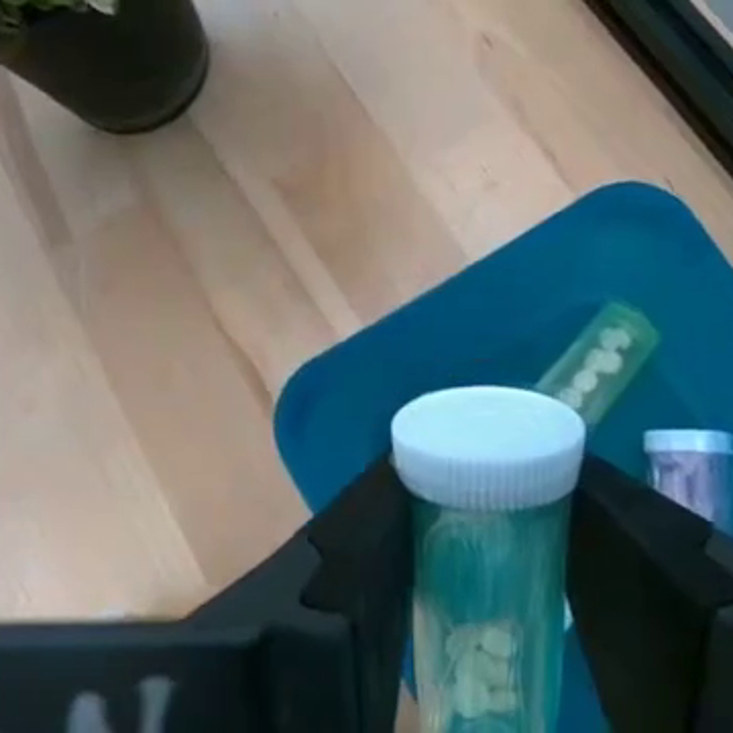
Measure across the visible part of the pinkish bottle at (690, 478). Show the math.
Real size ≈ 2.4 cm
Opposite edges: (648, 478), (729, 478)
Size in pixels = 729 − 648 = 81 px
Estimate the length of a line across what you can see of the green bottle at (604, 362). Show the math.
Real size ≈ 2.2 cm
Opposite edges: (575, 340), (630, 382)
Size in pixels = √((630 − 575)² + (382 − 340)²) = 69 px
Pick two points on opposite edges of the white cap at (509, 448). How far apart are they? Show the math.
Real size ≈ 2.6 cm
Opposite edges: (392, 443), (584, 452)
Size in pixels = √((584 − 392)² + (452 − 443)²) = 192 px
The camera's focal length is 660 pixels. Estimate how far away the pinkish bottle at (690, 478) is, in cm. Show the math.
Distance = focal length × real size ÷ size in pixels = 660 × 2.4 ÷ 81 = 19.6 cm
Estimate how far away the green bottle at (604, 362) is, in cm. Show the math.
Distance = focal length × real size ÷ size in pixels = 660 × 2.2 ÷ 69 = 21.0 cm
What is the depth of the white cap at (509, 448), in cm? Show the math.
Distance = focal length × real size ÷ size in pixels = 660 × 2.6 ÷ 192 = 8.9 cm
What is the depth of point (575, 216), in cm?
17.8
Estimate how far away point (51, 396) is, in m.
0.251
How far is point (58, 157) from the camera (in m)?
0.274
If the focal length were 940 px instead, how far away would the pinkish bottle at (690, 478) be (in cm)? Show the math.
Distance = focal length × real size ÷ size in pixels = 940 × 2.4 ÷ 81 = 27.9 cm
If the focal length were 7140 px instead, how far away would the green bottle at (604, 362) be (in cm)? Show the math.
Distance = focal length × real size ÷ size in pixels = 7140 × 2.2 ÷ 69 = 227.7 cm
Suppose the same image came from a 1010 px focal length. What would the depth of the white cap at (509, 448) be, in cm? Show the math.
Distance = focal length × real size ÷ size in pixels = 1010 × 2.6 ÷ 192 = 13.7 cm
